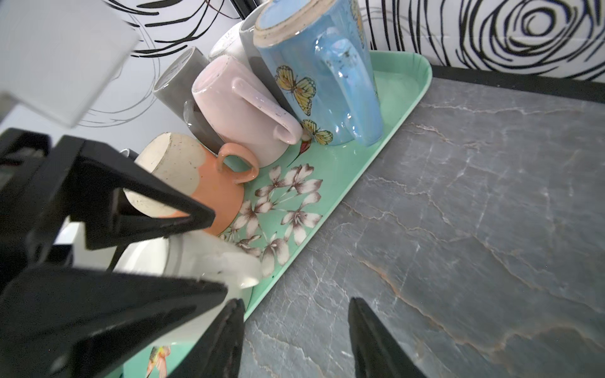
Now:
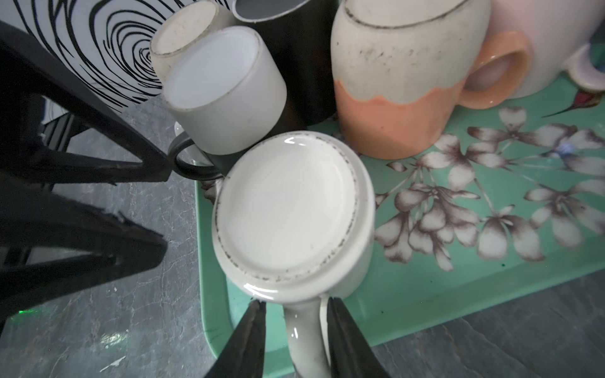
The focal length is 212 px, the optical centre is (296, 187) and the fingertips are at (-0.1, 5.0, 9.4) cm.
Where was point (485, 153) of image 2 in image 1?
[262, 204]
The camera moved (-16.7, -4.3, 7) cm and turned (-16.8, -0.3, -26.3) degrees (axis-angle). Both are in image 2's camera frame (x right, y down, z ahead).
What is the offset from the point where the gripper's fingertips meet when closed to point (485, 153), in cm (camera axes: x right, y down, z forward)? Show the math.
Match in image 1: (262, 204)
Lens distortion: small
Without the rotation = (262, 204) rotated by (16.8, 0.3, 26.3) degrees = (272, 126)
Parallax in x = 272 - 485 = -213 px
Pixels from centre = 272 - 296 = -24 px
Depth = (focal length * move right - pixels from centre * move ahead) / parallax = (212 * (-16.7) - (-24) * 7) / (-213) = (-3540.4 - (-168)) / (-213) = -3372.4 / (-213) = 15.8 cm
Right of the camera ~ 14.2 cm
Down from the camera ~ -2.4 cm
Offset = (right, down, depth) - fingertips = (14.2, -2.4, 15.8) - (-0.1, 5.0, 9.4) = (14.3, -7.4, 6.4) cm
Between the fingers? no
